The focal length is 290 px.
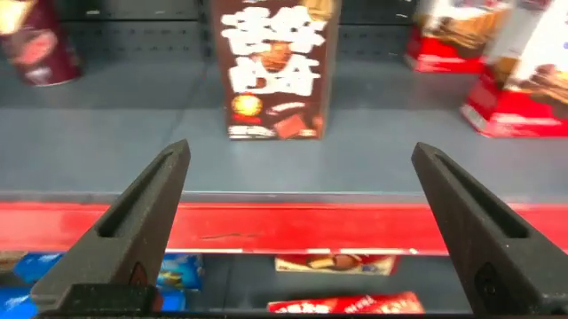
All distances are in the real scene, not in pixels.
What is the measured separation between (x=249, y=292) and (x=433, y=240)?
1.257 ft

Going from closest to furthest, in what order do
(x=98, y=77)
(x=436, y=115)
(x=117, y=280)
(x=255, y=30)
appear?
(x=117, y=280) → (x=255, y=30) → (x=436, y=115) → (x=98, y=77)

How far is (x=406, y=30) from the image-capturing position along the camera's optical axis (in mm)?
375

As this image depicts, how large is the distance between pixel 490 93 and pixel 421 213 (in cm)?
13.1

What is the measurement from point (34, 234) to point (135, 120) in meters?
0.125

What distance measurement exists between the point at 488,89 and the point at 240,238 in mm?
238

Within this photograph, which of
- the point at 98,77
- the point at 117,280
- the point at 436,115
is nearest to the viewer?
the point at 117,280

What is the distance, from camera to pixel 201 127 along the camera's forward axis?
0.270 metres

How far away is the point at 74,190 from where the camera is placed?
0.215 meters

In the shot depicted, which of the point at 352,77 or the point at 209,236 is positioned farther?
the point at 352,77

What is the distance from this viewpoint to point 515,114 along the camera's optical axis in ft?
0.771

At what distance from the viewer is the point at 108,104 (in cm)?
31.3

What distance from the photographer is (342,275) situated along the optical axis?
1.697ft

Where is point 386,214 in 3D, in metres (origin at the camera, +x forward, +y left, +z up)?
(0.197, -0.070, -0.037)

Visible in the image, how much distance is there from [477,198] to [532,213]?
0.506ft

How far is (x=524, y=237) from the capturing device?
7.7 centimetres

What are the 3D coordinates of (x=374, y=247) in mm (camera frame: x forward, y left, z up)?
(206, -66, -62)

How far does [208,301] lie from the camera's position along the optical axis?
49.3 cm

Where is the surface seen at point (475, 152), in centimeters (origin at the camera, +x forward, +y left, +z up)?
(23.4, -15.6, 0.6)

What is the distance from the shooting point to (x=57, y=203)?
0.212 m

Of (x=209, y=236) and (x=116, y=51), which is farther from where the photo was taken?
(x=116, y=51)

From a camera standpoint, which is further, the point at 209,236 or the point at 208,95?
the point at 208,95

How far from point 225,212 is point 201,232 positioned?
0.080 feet
